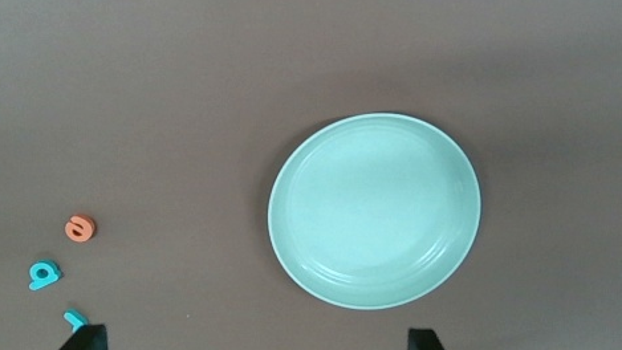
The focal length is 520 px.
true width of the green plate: 7.7 inches.
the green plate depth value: 19.4 inches.
